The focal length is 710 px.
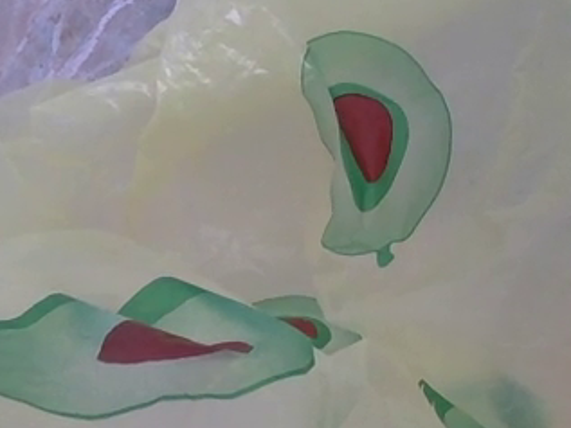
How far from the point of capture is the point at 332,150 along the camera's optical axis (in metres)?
0.186

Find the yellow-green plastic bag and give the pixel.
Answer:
(213,303)

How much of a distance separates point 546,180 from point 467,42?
0.137 ft

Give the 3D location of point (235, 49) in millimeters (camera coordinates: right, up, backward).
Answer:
(-13, 42, -184)

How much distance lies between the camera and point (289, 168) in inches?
7.42

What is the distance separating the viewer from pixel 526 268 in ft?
0.623

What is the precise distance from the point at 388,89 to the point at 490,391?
84 millimetres

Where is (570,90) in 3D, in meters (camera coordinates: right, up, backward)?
(0.074, 0.032, -0.190)

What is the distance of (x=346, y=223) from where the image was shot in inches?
7.49

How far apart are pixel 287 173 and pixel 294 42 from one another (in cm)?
3.3

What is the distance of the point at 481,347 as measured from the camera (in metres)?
0.189

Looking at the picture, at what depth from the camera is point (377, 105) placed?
0.184 m

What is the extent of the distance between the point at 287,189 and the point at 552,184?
70 millimetres

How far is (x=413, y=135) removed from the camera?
0.614 feet

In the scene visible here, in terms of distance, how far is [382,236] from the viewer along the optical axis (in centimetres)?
19.2
